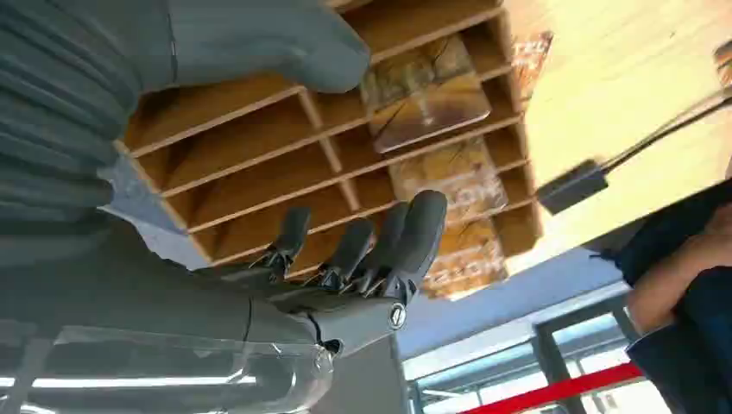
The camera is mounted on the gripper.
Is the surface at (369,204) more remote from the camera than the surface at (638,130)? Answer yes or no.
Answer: no
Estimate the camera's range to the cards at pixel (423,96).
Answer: 0.180 meters
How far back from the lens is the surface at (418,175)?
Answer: 0.198 meters
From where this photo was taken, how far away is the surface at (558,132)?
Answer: 0.349 meters
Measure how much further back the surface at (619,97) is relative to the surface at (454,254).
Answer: 0.114 meters
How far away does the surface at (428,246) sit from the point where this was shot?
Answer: 0.139 meters
